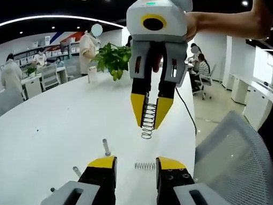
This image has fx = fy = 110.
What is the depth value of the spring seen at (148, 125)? 16.6cm
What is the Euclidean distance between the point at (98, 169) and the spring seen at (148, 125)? 10.6cm
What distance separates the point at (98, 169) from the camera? 7.3cm
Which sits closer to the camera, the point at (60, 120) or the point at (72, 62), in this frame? The point at (60, 120)
